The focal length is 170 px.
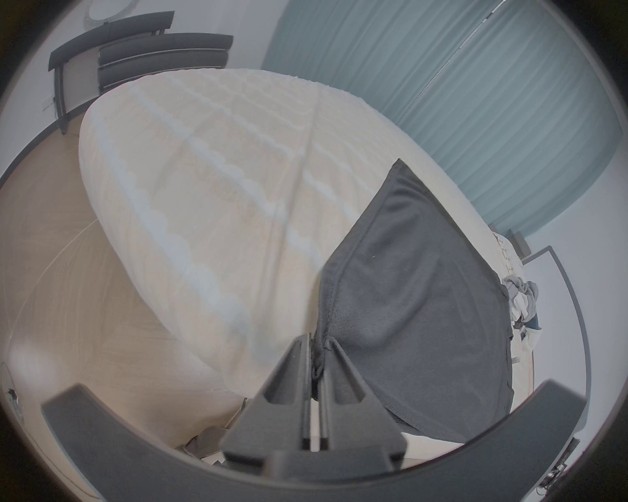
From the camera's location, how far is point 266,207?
5.20 inches

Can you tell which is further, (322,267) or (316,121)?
(316,121)

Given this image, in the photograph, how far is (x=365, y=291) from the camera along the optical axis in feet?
0.459

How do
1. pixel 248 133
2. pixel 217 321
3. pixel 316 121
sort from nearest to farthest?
pixel 217 321, pixel 248 133, pixel 316 121

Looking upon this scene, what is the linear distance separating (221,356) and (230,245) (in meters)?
0.071

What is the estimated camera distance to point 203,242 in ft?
0.326

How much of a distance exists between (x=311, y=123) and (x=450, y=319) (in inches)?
14.54

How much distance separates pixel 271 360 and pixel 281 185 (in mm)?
140

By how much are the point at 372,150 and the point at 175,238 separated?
0.383 m

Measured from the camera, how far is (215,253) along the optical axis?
0.100m

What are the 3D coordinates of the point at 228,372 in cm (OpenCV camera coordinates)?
(-5.4, 7.6, 8.6)

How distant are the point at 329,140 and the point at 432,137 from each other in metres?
1.514

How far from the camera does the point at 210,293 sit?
9.1 cm

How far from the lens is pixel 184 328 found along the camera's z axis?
0.087 metres

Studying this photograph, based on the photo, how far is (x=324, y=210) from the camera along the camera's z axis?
16.2 cm

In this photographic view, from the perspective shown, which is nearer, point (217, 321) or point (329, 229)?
point (217, 321)

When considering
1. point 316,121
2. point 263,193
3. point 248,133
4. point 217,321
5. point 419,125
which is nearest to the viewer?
point 217,321

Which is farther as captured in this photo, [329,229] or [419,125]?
[419,125]

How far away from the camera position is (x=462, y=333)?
178mm

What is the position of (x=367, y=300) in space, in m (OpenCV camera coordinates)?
(0.045, 0.041, 0.136)

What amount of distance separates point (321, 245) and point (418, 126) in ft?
5.481

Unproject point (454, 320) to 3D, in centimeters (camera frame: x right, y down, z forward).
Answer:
(19.3, 9.6, 18.1)

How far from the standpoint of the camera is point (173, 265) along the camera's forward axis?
88 mm
